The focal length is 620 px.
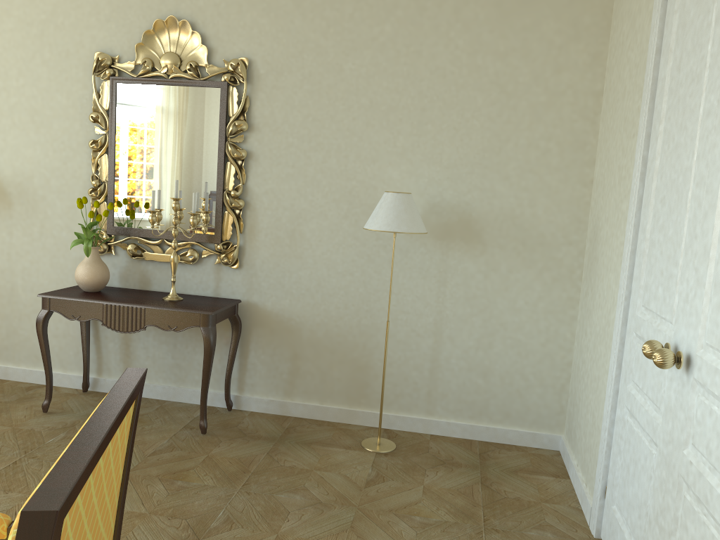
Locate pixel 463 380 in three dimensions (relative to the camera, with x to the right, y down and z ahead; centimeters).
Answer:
(67, 71, 402)

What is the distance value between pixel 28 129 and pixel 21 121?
7 cm

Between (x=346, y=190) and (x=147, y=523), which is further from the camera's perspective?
(x=346, y=190)

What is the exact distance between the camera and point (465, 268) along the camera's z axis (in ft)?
12.9

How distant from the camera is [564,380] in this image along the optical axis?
12.9 ft

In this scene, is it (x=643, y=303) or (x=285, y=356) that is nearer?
(x=643, y=303)

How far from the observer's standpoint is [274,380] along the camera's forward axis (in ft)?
13.9

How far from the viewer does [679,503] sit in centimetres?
203

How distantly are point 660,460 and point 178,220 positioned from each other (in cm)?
316

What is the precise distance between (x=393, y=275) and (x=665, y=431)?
209cm

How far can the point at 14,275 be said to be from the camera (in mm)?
4462

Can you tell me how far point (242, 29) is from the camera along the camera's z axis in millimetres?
4002

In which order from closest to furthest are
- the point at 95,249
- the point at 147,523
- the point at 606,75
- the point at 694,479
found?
1. the point at 694,479
2. the point at 147,523
3. the point at 606,75
4. the point at 95,249

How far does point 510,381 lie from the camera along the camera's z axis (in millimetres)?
3973

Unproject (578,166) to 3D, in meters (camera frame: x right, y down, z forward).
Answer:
(1.32, -0.62, 3.76)

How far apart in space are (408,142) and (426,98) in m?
0.29

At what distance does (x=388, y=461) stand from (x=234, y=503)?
97 cm

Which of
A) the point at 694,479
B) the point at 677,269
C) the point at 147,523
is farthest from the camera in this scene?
the point at 147,523

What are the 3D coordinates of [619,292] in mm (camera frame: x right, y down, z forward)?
(1194, 102, 2873)

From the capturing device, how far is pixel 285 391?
4.23 m

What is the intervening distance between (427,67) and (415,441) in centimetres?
234

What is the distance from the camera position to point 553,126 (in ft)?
12.3

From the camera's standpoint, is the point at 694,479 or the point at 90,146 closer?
the point at 694,479
